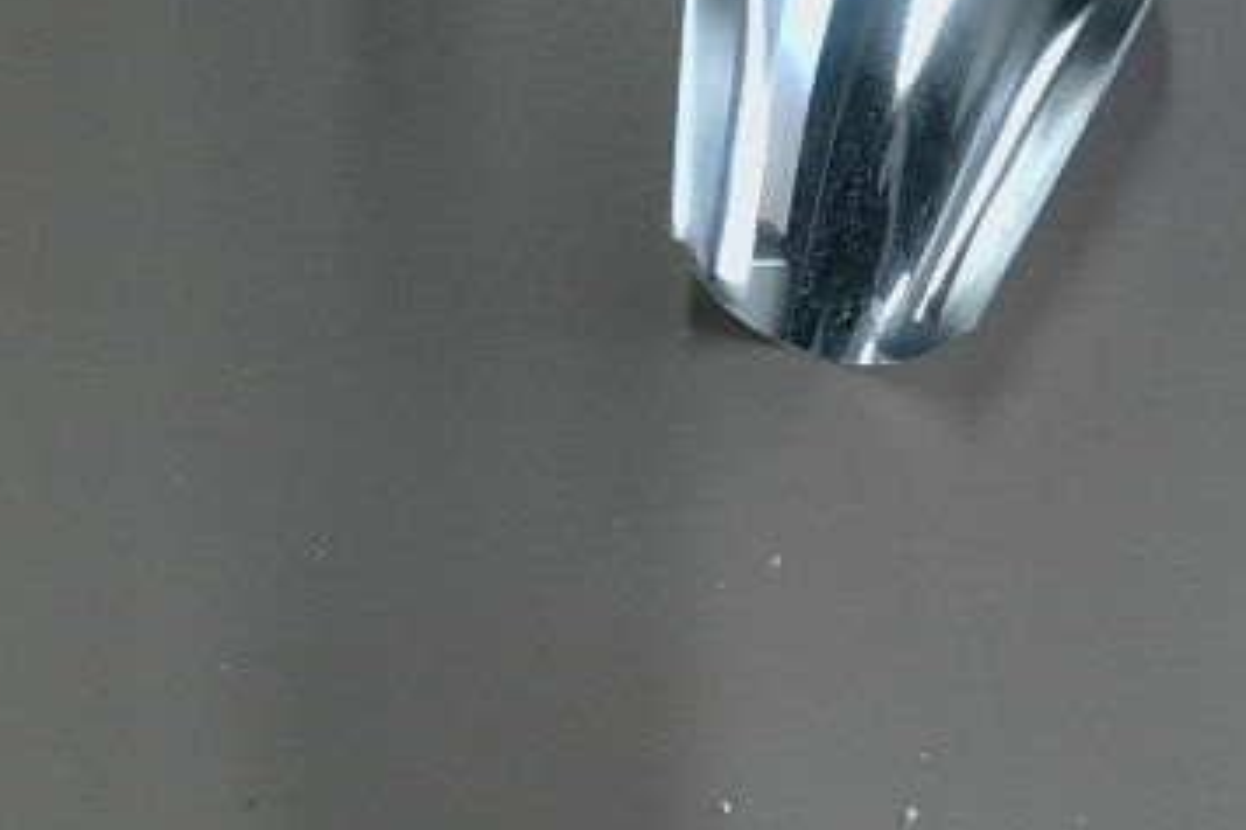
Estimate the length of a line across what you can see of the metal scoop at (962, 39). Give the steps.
Real size ≈ 9.2 cm
Edge pixels: (680, 20), (1127, 51)
Size in the image = √((1127 − 680)² + (51 − 20)²) = 448 px
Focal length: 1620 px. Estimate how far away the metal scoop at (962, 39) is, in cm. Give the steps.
Depth = focal length × real size ÷ size in the image = 1620 × 9.2 ÷ 448 = 33.3 cm
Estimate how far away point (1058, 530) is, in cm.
35.6
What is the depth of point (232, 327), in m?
0.363
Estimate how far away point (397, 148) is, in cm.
36.3
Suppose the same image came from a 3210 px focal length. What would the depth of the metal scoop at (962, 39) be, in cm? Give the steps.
Depth = focal length × real size ÷ size in the image = 3210 × 9.2 ÷ 448 = 65.9 cm
